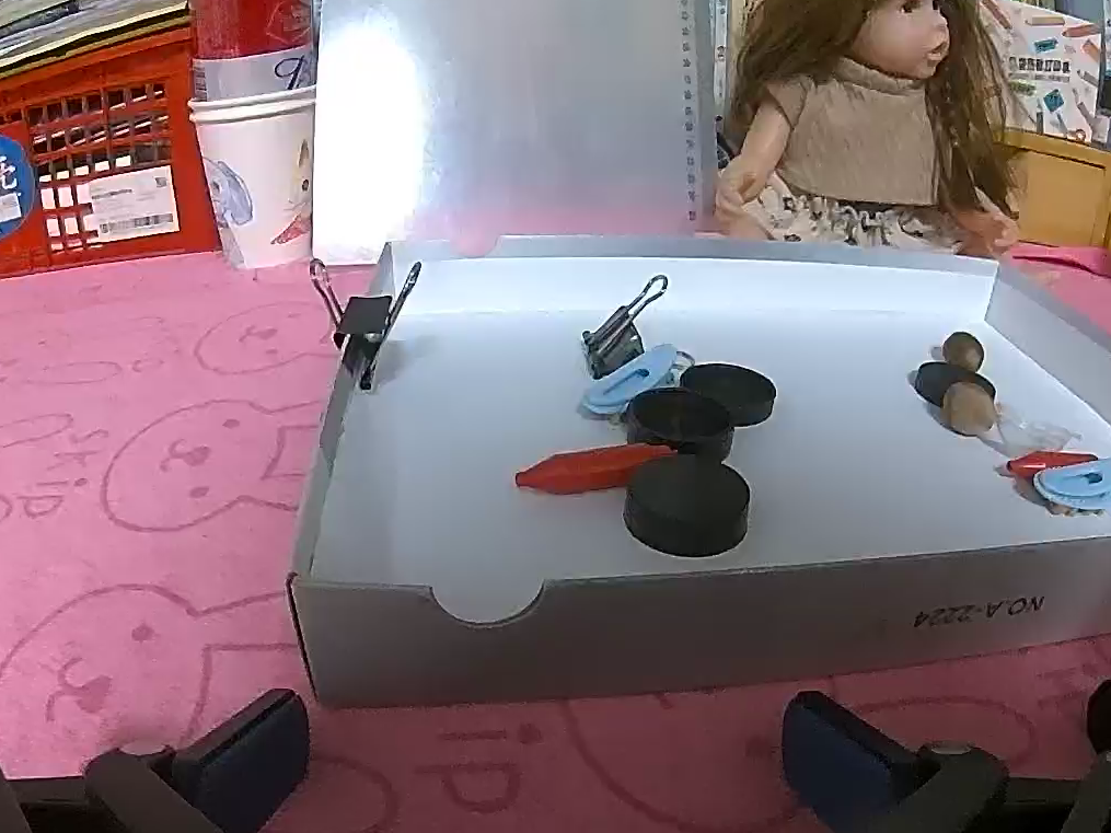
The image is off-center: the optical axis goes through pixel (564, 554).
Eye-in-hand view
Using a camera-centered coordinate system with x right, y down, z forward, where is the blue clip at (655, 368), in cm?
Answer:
(3.5, -4.7, 26.9)
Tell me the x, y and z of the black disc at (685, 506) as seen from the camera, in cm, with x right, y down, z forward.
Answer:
(3.5, 0.0, 21.1)
